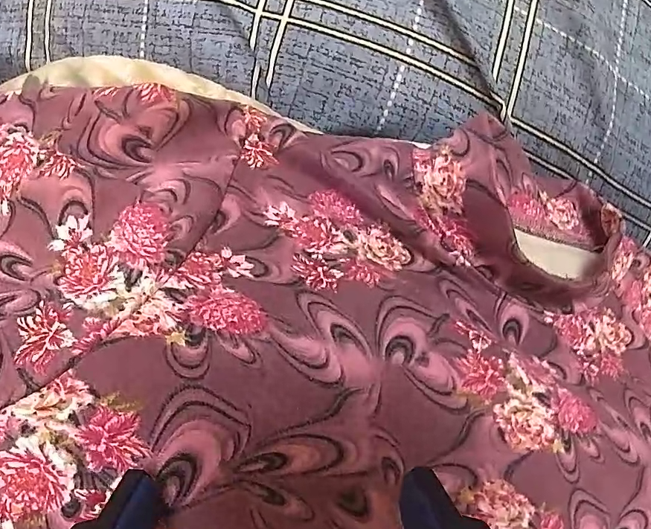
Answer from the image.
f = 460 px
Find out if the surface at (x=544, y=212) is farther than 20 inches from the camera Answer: no
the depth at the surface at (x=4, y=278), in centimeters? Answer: Around 14.0 centimeters.
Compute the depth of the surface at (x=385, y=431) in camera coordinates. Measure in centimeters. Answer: 14.7 centimeters or so.
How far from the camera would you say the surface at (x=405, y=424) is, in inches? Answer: It's roughly 6.0 inches from the lens.
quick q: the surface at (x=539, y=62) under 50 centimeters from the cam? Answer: yes
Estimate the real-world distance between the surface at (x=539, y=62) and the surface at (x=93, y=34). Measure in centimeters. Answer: 28.0 centimeters or so.
